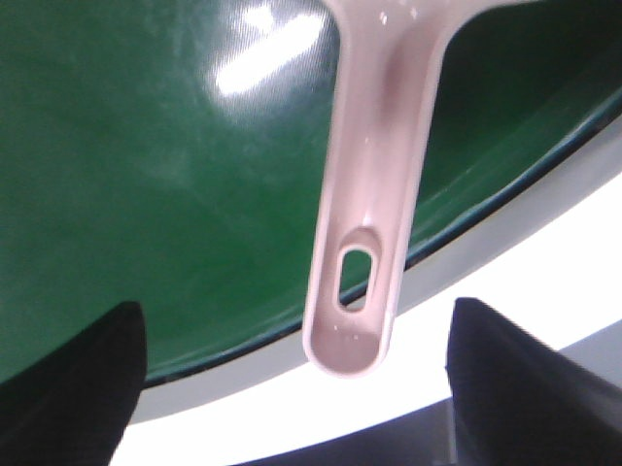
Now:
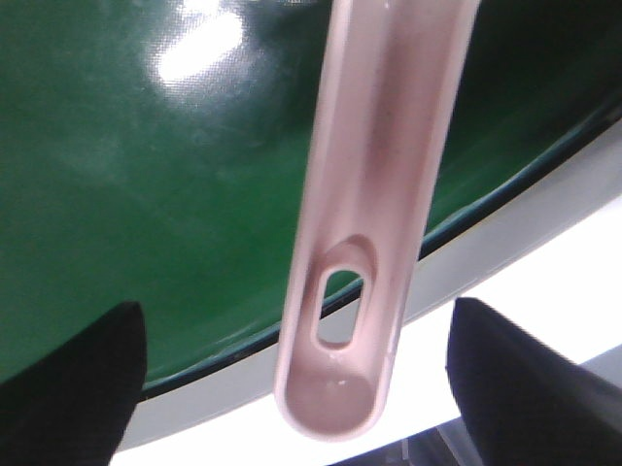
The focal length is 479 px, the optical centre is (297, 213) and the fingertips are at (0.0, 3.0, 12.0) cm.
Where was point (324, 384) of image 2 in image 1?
[342, 338]
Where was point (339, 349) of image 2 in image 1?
[355, 313]
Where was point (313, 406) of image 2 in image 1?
[332, 353]
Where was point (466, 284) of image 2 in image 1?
[468, 270]
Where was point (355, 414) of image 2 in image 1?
[364, 359]
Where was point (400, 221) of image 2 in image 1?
[397, 209]
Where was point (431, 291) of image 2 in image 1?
[437, 279]
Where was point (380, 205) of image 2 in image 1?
[380, 200]
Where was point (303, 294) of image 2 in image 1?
[323, 265]
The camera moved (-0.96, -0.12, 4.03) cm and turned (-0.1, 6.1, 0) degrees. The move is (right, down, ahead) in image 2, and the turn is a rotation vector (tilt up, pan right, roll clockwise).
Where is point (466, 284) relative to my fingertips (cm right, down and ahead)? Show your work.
Same point in image 1: (468, 270)
Lens distortion: small
Corrected for the turn = (468, 270) rotated by (0.1, -6.1, 0) degrees = (412, 267)
Shift in x = 412 − 466 = -54 px
Pixels from centre = 412 − 297 = 115 px
Depth = (focal length × move right − pixels from centre × move ahead) / shift = (479 × (-0.96) − 115 × 4.03) / (-54) = (-459.84 − 463.45) / (-54) = -923.29 / (-54) = 17.1 cm
Right of the camera = (x − centre x) × depth / focal length = (466 − 297) × 17.1 / 479 = 6.0 cm
Down from the camera = (y − centre y) × depth / focal length = (284 − 213) × 17.1 / 479 = 2.5 cm
Offset = (right, down, depth) − fingertips = (6.0, 2.5, 17.1) − (0.0, 3.0, 12.0) = (6.0, -0.5, 5.1) cm
Would closing now pinch that exact spot? no
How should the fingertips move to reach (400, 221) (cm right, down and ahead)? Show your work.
Same point in image 1: (397, 209)
Lens distortion: small
Corrected for the turn = (397, 209) rotated by (0.1, -6.1, 0) degrees = (345, 208)
Shift in x = 345 − 400 = -55 px
Pixels from centre = 345 − 297 = 48 px
Depth = (focal length × move right − pixels from centre × move ahead) / shift = (479 × (-0.96) − 48 × 4.03) / (-55) = (-459.84 − 193.44) / (-55) = -653.28 / (-55) = 11.9 cm
Right of the camera = (x − centre x) × depth / focal length = (400 − 297) × 11.9 / 479 = 2.6 cm
Down from the camera = (y − centre y) × depth / focal length = (221 − 213) × 11.9 / 479 = 0.2 cm
Offset = (right, down, depth) − fingertips = (2.6, 0.2, 11.9) − (0.0, 3.0, 12.0) = (2.6, -2.8, -0.1) cm
Would closing now pinch that exact spot? no
